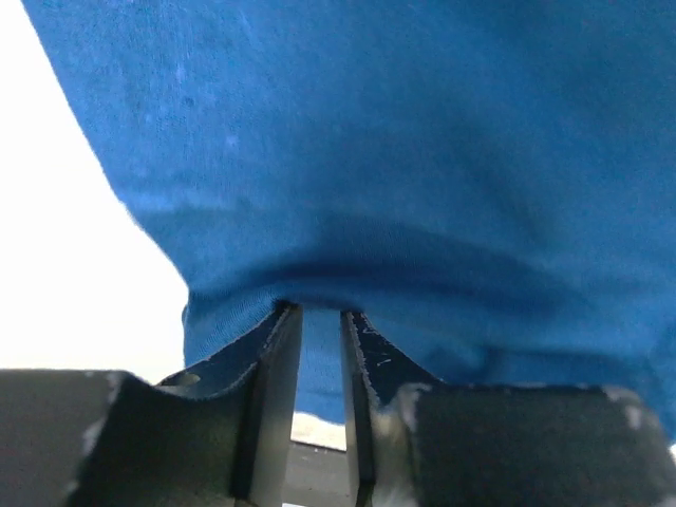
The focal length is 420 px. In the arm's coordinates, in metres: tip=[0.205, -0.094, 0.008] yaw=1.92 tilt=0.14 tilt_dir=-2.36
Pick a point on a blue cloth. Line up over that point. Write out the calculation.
Blue cloth: at (449, 168)
Where the gripper would land: (320, 301)
Error right in the picture ≈ 0.036 m
Error up in the picture ≈ 0.056 m
Picture right, in the arm's axes = (cos(yaw), sin(yaw)) = (cos(1.92), sin(1.92)) = (-0.342, 0.940)
Picture up, in the arm's axes = (-sin(yaw), cos(yaw)) = (-0.940, -0.342)
Move = error right · picture right + error up · picture up = 0.036 · (-0.342, 0.940) + 0.056 · (-0.940, -0.342) = (-0.065, 0.015) m
Target = tip + move = (0.205, -0.094) + (-0.065, 0.015) = (0.140, -0.079) m
Distance to move = √((-0.065)² + 0.015²) = 0.067 m
Lined up already (within 0.02 m)? 0.067 ≥ 0.02, so no
